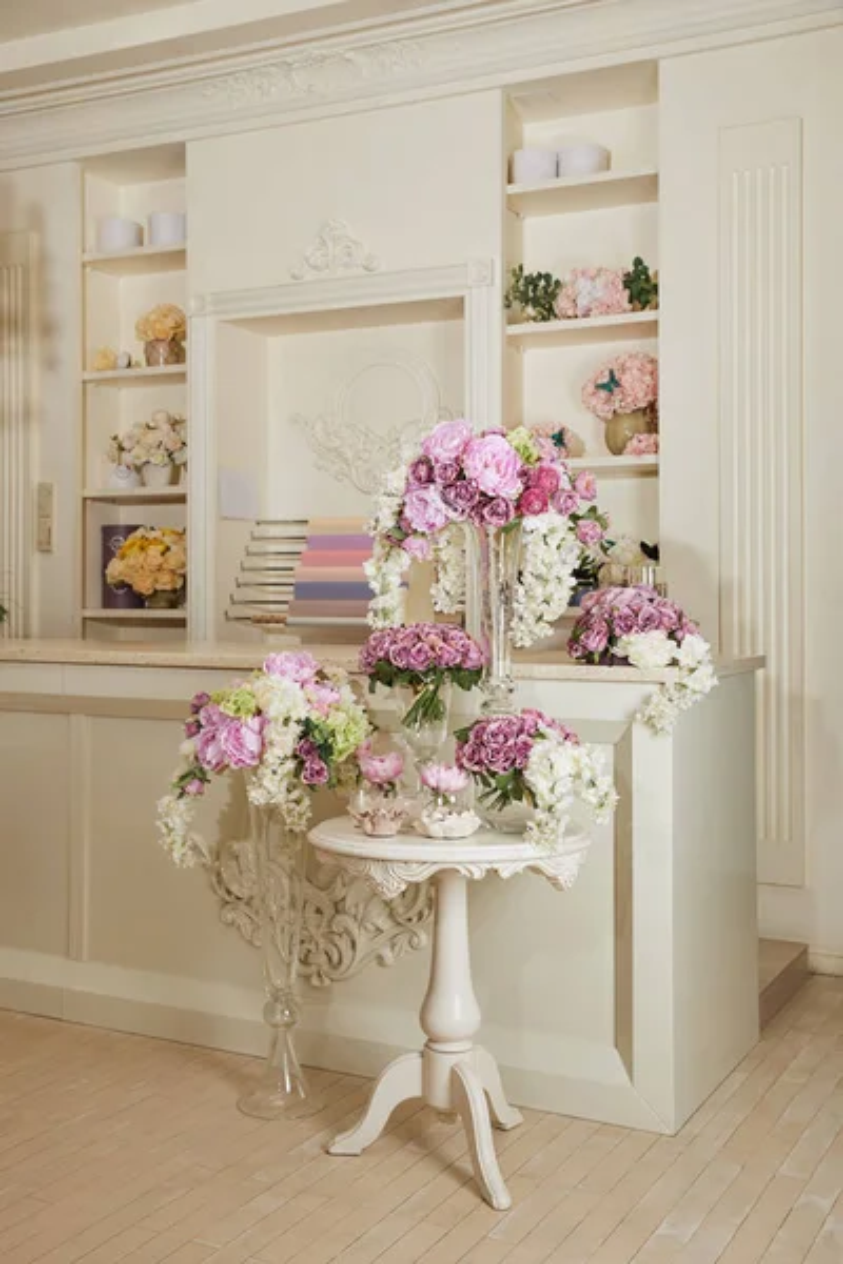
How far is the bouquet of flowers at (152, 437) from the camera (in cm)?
567.2
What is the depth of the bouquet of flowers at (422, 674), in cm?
270.1
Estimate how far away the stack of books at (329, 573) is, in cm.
439.1
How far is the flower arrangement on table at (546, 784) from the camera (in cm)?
259.0
